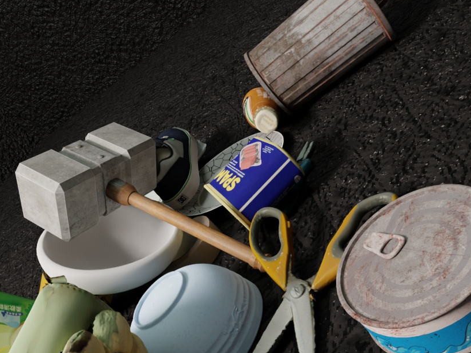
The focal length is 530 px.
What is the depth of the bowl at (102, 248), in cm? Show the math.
Opposite edges: (46, 273), (182, 232)
Actual span ≈ 18.0 cm
Apparent span = sqrt((182 - 46)^2 + (273 - 232)^2) = 142 px
Depth = focal length * actual span / apparent span = 530 * 18.0 / 142 = 67.2 cm
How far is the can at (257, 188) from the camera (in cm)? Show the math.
Opposite edges: (237, 219), (310, 145)
Actual span ≈ 12.6 cm
Apparent span = sqrt((310 - 237)^2 + (219 - 145)^2) = 104 px
Depth = focal length * actual span / apparent span = 530 * 12.6 / 104 = 64.2 cm
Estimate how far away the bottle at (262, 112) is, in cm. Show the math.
Opposite edges: (260, 86), (260, 132)
Actual span ≈ 7.0 cm
Apparent span = 132 - 86 = 46 px
Depth = focal length * actual span / apparent span = 530 * 7.0 / 46 = 80.7 cm
